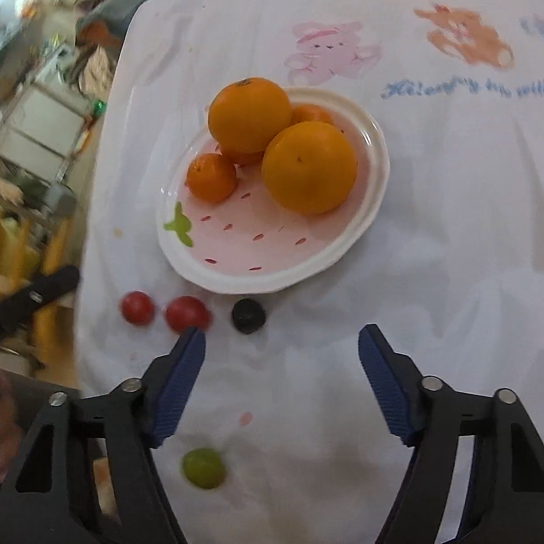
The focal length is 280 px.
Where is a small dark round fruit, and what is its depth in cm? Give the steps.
Position in the image: (249, 315)
Edge pixels: (233, 323), (263, 308)
Size in the image = √((263 − 233)² + (323 − 308)²) = 34 px
True size ≈ 2.4 cm
Depth = focal length × true size ÷ size in the image = 280 × 2.4 ÷ 34 = 19.8 cm
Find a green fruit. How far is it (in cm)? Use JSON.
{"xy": [204, 467], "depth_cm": 14.2}
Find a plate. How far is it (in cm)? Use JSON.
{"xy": [244, 244], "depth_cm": 21.8}
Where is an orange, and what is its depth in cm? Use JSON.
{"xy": [309, 163], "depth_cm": 16.0}
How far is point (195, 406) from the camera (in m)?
0.18
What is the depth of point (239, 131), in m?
0.18
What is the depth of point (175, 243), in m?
0.22
